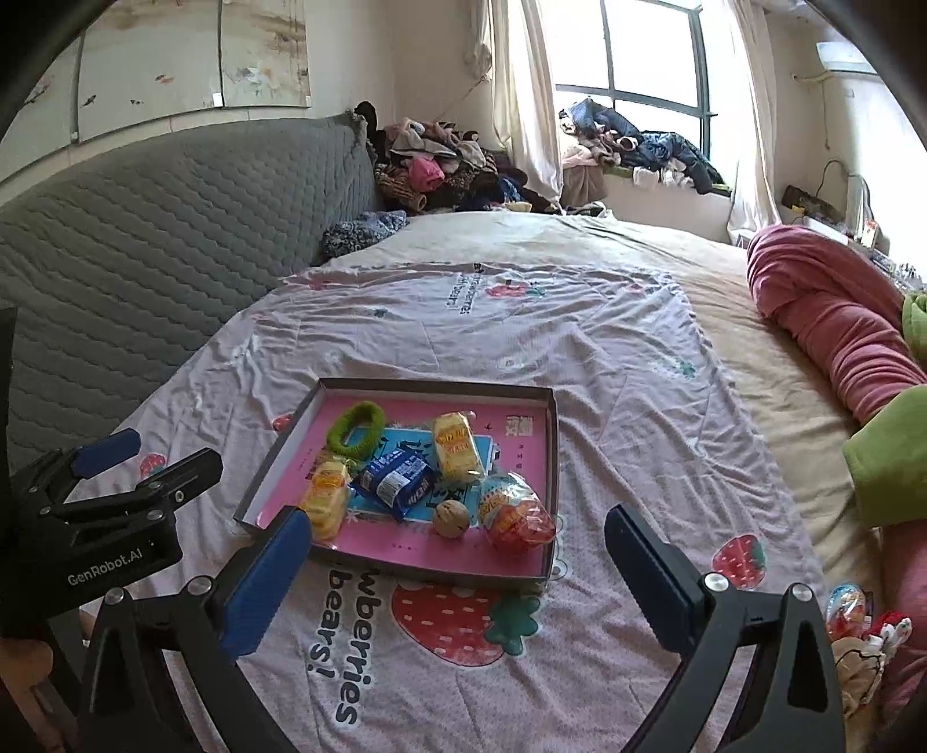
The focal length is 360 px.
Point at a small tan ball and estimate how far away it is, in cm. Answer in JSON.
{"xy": [452, 519], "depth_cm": 29.0}
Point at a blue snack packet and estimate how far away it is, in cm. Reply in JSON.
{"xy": [397, 479], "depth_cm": 32.4}
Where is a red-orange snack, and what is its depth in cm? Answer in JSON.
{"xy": [513, 516], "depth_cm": 26.1}
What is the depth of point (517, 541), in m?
0.257
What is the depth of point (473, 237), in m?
1.091
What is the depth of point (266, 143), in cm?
80.3
